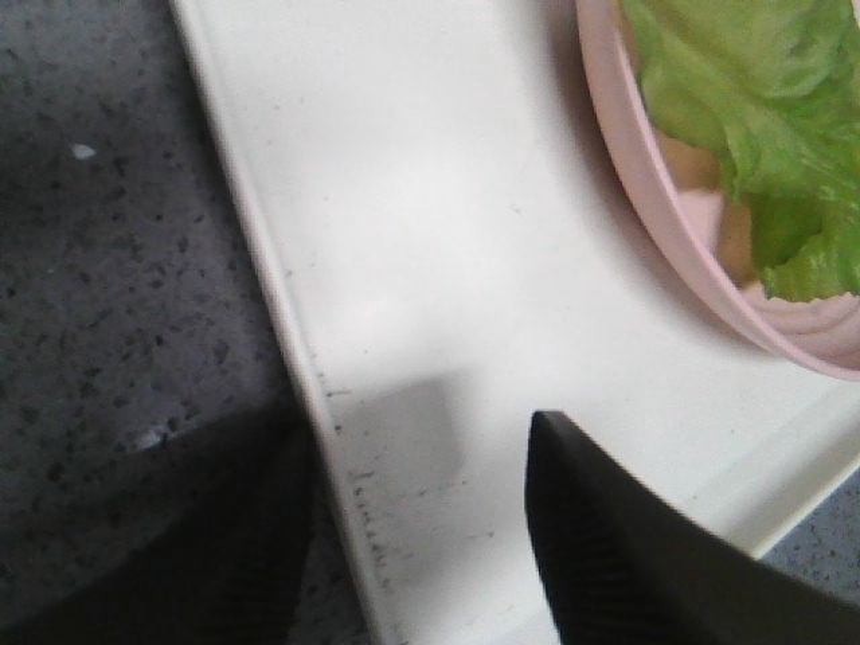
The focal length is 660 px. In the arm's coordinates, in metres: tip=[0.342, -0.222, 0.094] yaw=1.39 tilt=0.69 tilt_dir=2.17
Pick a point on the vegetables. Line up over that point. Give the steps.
Vegetables: at (753, 121)
Spot straight below the gripper: (373, 445)
Gap right in the image ≈ 0.092 m
Gap up in the image ≈ 0.077 m
Image right, in the arm's axes = (cos(yaw), sin(yaw)) = (cos(1.39), sin(1.39)) = (0.180, 0.984)
Image up, in the arm's axes = (-sin(yaw), cos(yaw)) = (-0.984, 0.180)
Move = gap right · image right + gap up · image up = 0.092 · (0.180, 0.984) + 0.077 · (-0.984, 0.180) = (-0.059, 0.104) m
New position = tip + move = (0.342, -0.222) + (-0.059, 0.104) = (0.283, -0.118) m
Length of the move = √((-0.059)² + 0.104²) = 0.120 m
Lined up already (within 0.02 m)? 0.120 ≥ 0.02, so no
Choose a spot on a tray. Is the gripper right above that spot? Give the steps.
Tray: at (405, 202)
Spot straight below the gripper: (373, 445)
Gap right in the image ≈ 0.008 m
Gap up in the image ≈ 0.051 m
Image right, in the arm's axes = (cos(yaw), sin(yaw)) = (cos(1.39), sin(1.39)) = (0.180, 0.984)
Image up, in the arm's axes = (-sin(yaw), cos(yaw)) = (-0.984, 0.180)
Move = gap right · image right + gap up · image up = 0.008 · (0.180, 0.984) + 0.051 · (-0.984, 0.180) = (-0.049, 0.017) m
New position = tip + move = (0.342, -0.222) + (-0.049, 0.017) = (0.293, -0.205) m
Length of the move = √((-0.049)² + 0.017²) = 0.052 m
Lined up (within 0.02 m)? 0.052 ≥ 0.02, so no
